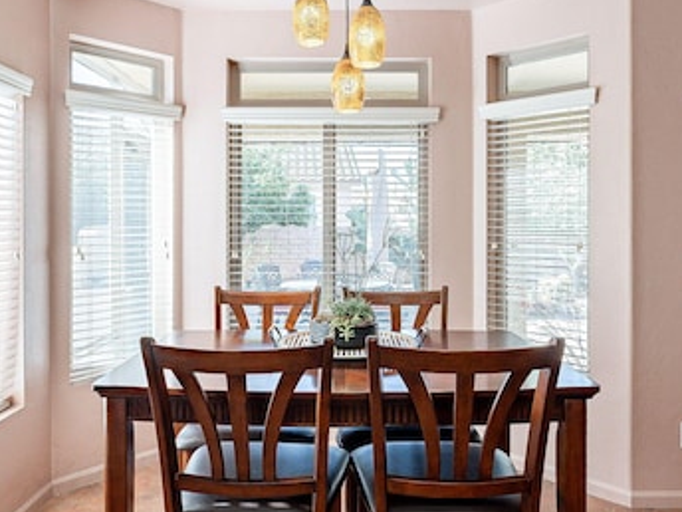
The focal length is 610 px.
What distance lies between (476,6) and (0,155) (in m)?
2.59

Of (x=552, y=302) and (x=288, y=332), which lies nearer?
(x=288, y=332)

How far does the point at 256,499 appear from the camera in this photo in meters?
1.70

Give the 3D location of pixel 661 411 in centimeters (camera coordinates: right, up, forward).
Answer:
(153, -74, 303)

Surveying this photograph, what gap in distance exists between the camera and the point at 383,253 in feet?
11.9

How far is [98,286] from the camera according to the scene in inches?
126

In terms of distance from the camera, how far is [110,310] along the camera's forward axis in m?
3.27

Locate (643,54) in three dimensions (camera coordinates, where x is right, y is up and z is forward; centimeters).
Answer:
(145, 97, 293)

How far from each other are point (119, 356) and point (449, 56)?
2504 mm

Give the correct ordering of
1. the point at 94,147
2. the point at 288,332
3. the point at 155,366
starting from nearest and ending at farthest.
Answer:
the point at 155,366, the point at 288,332, the point at 94,147

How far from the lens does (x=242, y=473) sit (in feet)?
5.56

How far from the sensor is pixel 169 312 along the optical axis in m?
3.52

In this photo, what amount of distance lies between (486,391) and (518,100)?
78.5 inches

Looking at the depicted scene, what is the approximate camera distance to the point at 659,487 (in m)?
3.03

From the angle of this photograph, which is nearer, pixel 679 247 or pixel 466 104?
pixel 679 247

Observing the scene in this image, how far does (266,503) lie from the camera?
1789mm

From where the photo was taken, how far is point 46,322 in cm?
303

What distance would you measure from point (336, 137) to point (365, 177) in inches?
11.5

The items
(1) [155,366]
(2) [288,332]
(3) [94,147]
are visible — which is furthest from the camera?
(3) [94,147]

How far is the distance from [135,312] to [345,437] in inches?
63.8

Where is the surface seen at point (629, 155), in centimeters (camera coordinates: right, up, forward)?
(139, 49, 296)

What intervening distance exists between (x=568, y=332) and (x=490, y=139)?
3.73 ft
